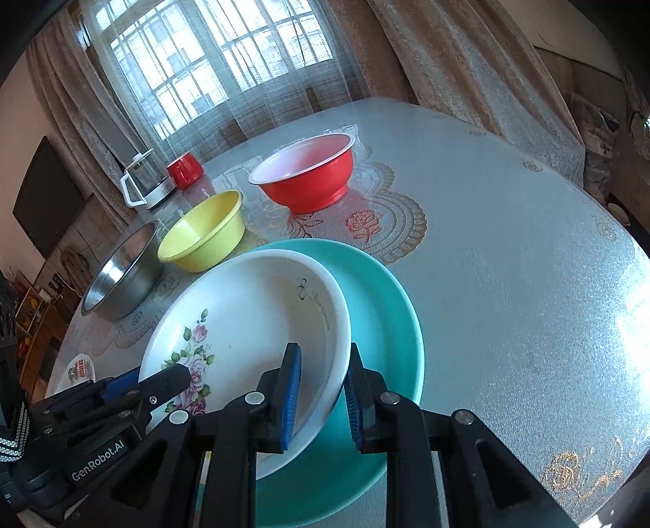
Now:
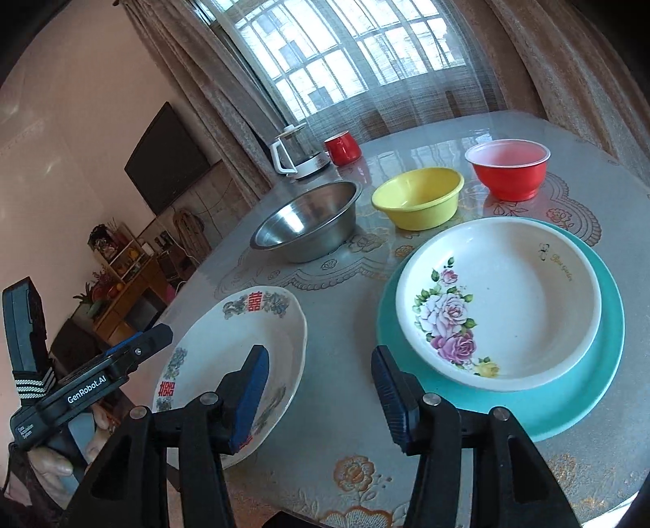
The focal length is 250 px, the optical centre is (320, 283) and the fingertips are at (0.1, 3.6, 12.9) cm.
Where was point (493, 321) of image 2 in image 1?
[227, 387]
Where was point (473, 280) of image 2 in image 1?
[220, 336]
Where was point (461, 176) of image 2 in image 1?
[239, 200]
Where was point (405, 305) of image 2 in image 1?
[148, 374]
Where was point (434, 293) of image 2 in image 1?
[184, 355]
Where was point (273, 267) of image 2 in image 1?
[107, 323]
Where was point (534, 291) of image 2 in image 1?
[280, 344]
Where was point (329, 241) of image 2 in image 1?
[136, 293]
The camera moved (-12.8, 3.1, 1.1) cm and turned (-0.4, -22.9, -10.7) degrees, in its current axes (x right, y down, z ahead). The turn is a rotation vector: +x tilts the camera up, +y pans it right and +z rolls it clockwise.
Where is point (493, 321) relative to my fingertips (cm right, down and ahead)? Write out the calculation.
Match in image 1: (227, 387)
Lens distortion: too large to triangulate
Depth ≈ 13.9 cm
Right of the camera ≈ 11.8 cm
Down from the camera ≈ 2.6 cm
From the fingertips = (right, down, depth) - fingertips = (11.8, 2.6, 13.9) - (0.1, 3.6, 12.9) = (11.7, -1.0, 1.0) cm
If I closed now, would that point be between the fingertips? no
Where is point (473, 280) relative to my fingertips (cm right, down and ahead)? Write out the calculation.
Match in image 1: (220, 336)
Lens distortion: too large to triangulate
Depth ≈ 17.1 cm
Right of the camera ≈ 12.1 cm
Down from the camera ≈ -0.2 cm
From the fingertips = (right, down, depth) - fingertips = (12.1, -0.2, 17.1) - (0.1, 3.6, 12.9) = (12.0, -3.8, 4.2) cm
If I closed now, would that point be between the fingertips? no
